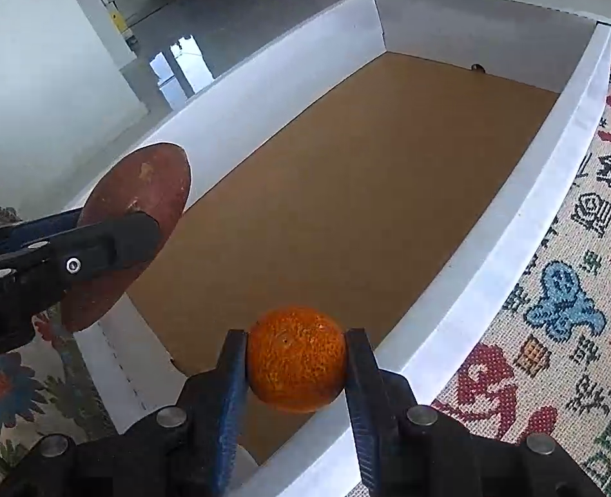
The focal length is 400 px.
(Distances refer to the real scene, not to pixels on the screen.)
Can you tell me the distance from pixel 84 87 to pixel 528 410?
2.063 metres

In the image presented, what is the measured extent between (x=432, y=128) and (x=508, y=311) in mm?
202

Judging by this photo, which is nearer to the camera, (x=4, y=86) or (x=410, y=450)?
(x=410, y=450)

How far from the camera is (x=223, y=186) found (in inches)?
16.06

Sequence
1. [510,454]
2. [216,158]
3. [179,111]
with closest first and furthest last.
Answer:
[510,454] → [179,111] → [216,158]

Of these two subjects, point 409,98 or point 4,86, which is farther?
point 4,86

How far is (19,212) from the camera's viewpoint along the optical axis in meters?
1.636

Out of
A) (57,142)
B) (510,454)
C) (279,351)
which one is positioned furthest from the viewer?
(57,142)

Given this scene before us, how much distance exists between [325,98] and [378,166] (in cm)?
15.2

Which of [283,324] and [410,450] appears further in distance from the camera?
[283,324]

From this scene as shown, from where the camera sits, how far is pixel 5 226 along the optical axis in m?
0.144

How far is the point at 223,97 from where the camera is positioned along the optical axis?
368 mm

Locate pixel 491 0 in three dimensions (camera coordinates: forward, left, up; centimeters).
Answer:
(32.3, -19.7, 25.7)

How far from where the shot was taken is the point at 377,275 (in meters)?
0.288

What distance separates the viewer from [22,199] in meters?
1.626

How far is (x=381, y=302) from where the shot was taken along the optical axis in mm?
274

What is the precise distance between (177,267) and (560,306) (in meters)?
0.320

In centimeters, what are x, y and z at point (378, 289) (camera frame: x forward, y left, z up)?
(28.1, -5.2, -2.9)

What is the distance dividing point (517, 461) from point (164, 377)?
218 mm

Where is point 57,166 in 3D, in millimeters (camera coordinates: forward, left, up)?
(1701, 1255, 412)

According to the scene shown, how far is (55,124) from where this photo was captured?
159.1cm

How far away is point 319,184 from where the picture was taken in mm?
366

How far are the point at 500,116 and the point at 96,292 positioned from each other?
37.8cm
